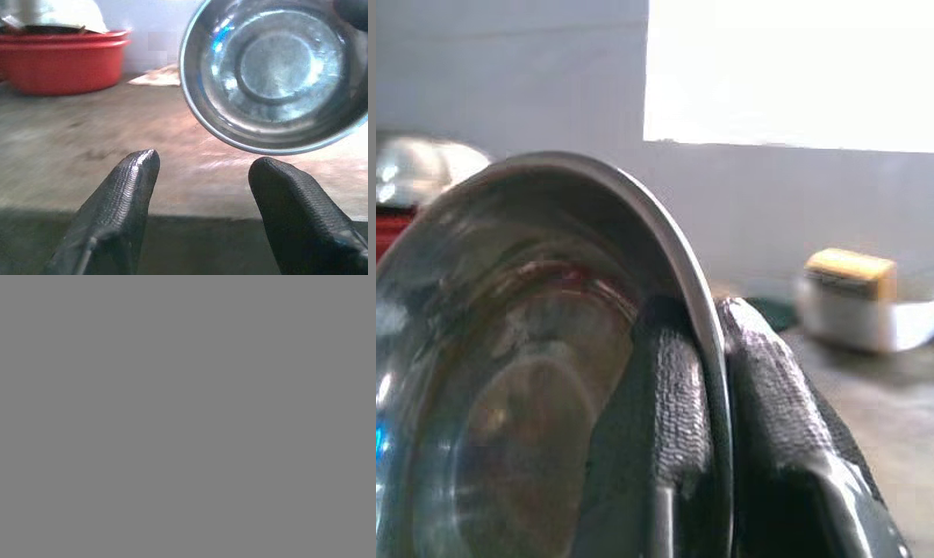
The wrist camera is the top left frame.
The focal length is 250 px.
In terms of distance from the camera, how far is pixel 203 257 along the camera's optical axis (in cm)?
16.8

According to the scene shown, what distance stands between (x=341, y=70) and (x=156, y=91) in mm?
343

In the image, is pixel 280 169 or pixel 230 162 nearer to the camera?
pixel 280 169

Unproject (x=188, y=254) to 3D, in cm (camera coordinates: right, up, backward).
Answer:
(0.3, -8.1, -16.8)

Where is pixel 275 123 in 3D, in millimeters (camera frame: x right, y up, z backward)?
(66, 10, -174)

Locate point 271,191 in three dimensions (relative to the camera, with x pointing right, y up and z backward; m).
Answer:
(0.030, -0.019, -0.084)

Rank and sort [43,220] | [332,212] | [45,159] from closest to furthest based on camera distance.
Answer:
[332,212], [43,220], [45,159]

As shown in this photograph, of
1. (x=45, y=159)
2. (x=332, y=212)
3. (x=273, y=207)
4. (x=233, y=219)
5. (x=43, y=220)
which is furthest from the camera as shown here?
(x=45, y=159)

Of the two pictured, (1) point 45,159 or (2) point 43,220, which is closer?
(2) point 43,220

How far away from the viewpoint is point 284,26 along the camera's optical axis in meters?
0.16

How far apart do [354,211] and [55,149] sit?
0.24 m

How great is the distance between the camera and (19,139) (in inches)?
10.27

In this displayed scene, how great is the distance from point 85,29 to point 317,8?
0.40 metres

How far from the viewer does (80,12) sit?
0.44 meters

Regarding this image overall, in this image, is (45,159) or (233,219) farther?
(45,159)

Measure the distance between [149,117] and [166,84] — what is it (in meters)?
0.21

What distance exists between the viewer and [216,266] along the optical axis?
0.17 meters

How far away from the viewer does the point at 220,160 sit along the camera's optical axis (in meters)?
0.21

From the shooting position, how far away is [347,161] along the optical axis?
7.95 inches

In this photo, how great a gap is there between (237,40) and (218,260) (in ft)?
0.50

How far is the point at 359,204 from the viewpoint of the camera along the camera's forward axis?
153mm

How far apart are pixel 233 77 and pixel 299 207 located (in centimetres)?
13.1

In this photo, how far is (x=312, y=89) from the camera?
0.17 meters
